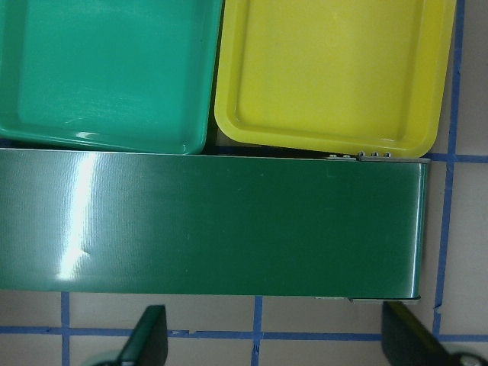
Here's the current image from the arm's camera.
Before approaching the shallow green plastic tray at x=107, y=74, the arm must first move 17.8 centimetres left and 15.8 centimetres up.
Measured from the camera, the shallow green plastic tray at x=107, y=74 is 42.5 centimetres away.
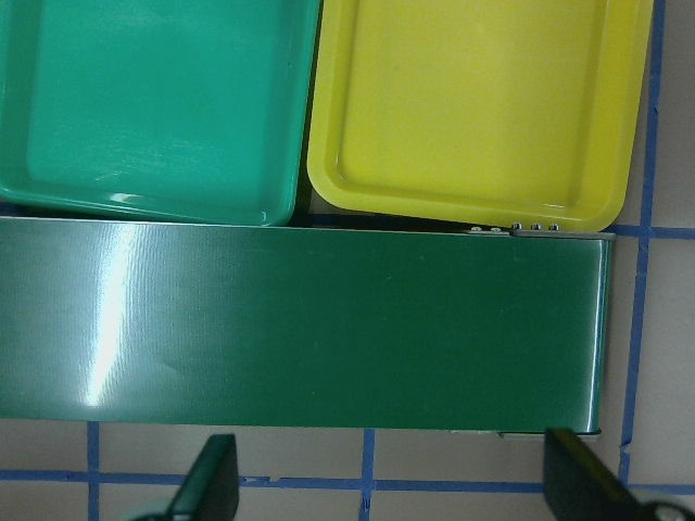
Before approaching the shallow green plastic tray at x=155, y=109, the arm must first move 17.6 centimetres left and 15.5 centimetres up.
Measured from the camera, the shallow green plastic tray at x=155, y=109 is 42.5 centimetres away.
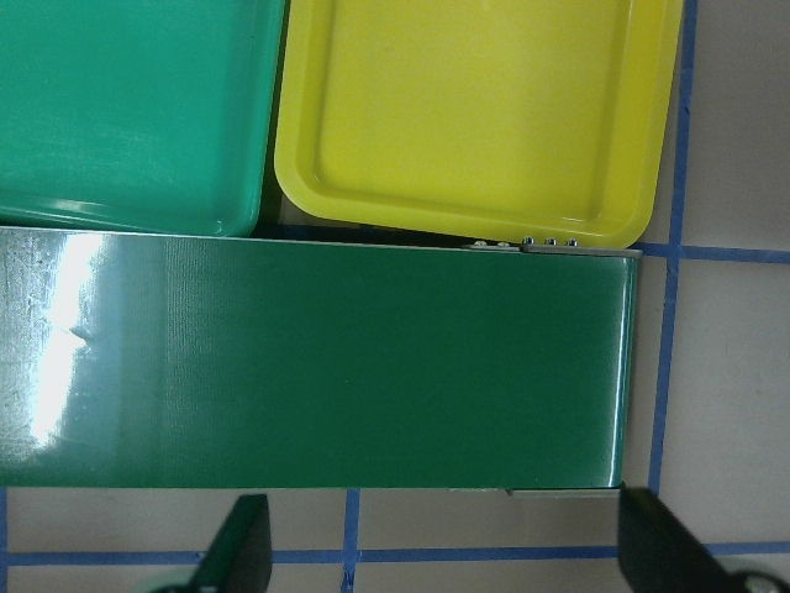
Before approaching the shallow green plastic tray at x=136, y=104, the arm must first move 18.8 centimetres left and 16.1 centimetres up.
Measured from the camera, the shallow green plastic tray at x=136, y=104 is 38.4 centimetres away.
